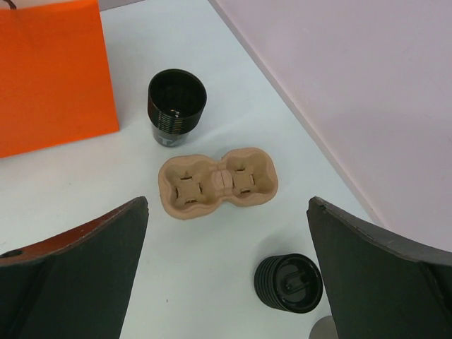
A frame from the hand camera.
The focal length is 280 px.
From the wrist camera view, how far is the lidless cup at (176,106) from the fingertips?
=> The straight-line distance between the gripper tips and the lidless cup at (176,106) is 39.0 centimetres.
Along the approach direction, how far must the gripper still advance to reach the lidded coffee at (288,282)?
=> In the gripper's forward direction, the gap from the tips to the lidded coffee at (288,282) measures 6.2 centimetres.
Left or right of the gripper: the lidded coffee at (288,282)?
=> Compared with the jaws, the lidded coffee at (288,282) is off to the right.
